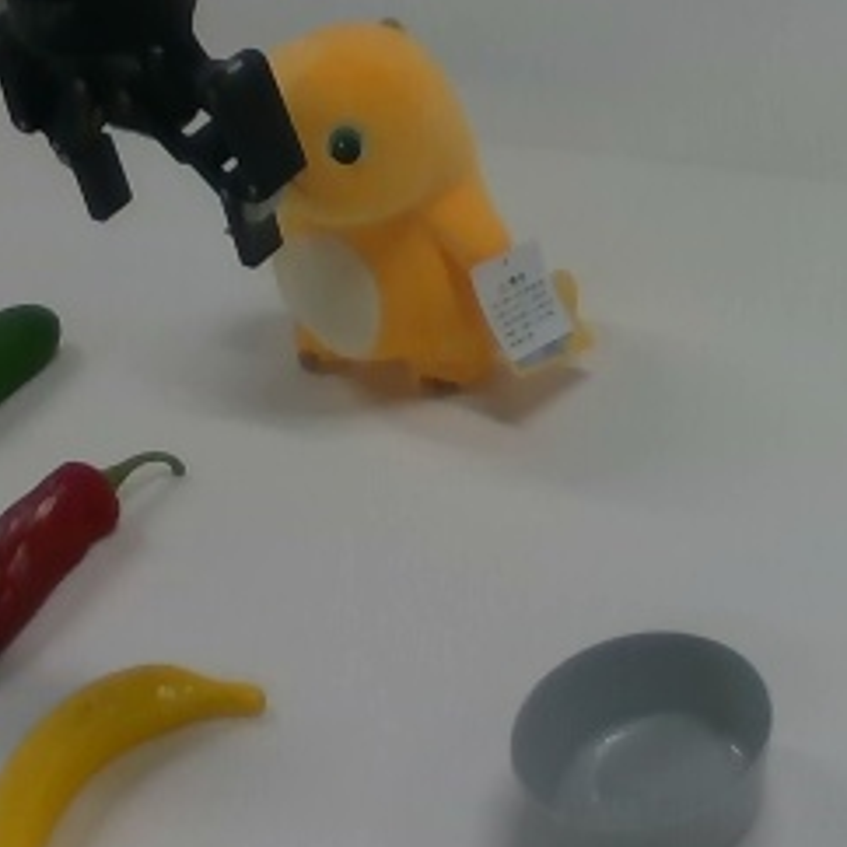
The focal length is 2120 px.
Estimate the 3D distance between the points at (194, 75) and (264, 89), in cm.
2.9
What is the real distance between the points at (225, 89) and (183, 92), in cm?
2.9
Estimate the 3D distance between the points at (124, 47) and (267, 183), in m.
0.081
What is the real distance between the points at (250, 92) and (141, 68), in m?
0.049
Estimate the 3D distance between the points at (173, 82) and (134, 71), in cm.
2.1
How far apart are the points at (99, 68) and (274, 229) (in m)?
0.101
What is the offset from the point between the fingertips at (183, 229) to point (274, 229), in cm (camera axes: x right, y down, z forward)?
4.7, 0.1, -3.3
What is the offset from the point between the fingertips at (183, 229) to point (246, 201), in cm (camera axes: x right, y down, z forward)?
3.9, -1.1, -5.3
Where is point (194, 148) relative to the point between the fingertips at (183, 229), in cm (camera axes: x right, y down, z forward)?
2.0, -3.3, -6.6
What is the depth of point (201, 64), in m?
0.878
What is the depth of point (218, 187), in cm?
90.4
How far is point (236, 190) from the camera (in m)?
0.901
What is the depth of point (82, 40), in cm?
85.7
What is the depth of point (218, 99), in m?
0.867
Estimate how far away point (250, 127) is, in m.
0.877
